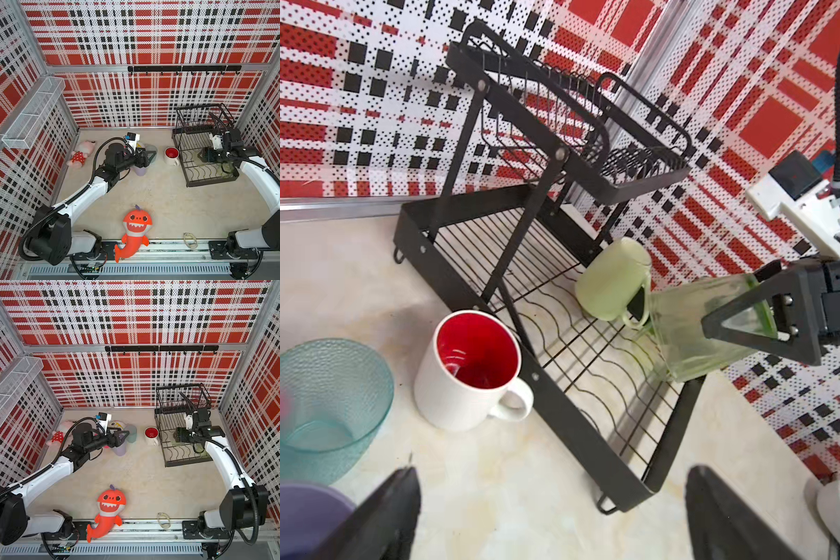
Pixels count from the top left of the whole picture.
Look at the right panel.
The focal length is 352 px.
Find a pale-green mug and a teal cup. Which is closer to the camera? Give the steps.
Pale-green mug: at (614, 277), depth ≈ 50.4 cm
Teal cup: at (323, 406), depth ≈ 28.7 cm
Compare the depths: 28.7 < 50.4
Closer: teal cup
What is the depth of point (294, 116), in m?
0.408
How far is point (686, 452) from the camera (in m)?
0.485
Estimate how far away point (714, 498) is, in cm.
7.9
